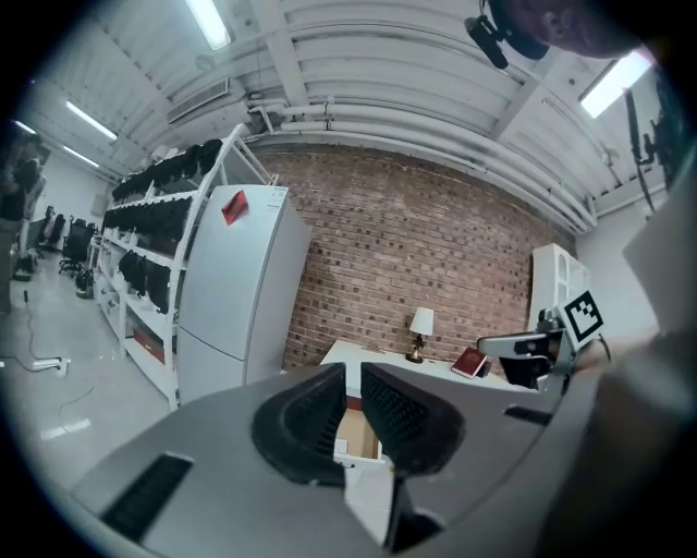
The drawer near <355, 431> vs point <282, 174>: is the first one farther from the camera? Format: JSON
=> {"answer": false}
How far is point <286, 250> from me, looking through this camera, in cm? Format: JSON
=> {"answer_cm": 89.5}
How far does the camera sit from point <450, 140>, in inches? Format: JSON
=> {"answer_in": 40.8}
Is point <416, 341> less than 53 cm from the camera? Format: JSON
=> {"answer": false}
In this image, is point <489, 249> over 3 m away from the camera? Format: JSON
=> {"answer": false}
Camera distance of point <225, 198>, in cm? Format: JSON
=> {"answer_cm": 71.4}
